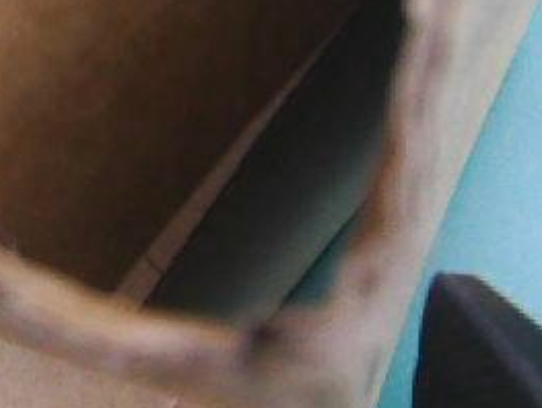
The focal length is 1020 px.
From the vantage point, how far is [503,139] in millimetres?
245

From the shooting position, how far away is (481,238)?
0.243 meters

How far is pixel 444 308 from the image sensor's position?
11.7cm

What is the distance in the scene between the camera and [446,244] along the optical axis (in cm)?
24.4

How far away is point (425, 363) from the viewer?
0.124m

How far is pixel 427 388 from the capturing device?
0.406 feet
